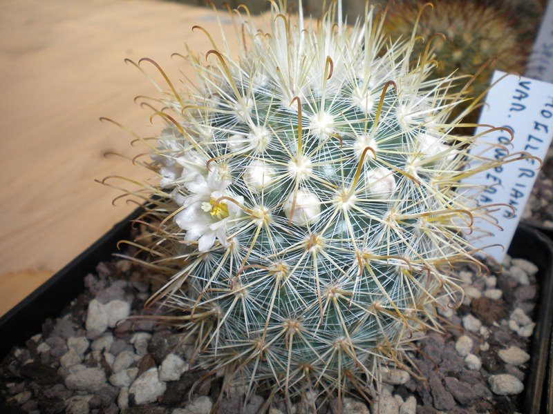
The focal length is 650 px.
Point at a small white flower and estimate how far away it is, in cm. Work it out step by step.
Position in the image: (207, 210)
Edges: (201, 251), (213, 168)
Apparent span = √((213 − 201)² + (251 − 168)²) = 84 px
True span ≈ 1.5 cm
Depth = focal length × true span / apparent span = 650 × 1.5 / 84 = 11.6 cm
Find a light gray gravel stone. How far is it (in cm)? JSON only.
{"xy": [86, 380], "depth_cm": 14.2}
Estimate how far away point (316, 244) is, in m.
0.113
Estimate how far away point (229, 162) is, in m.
0.119
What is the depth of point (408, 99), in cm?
12.6
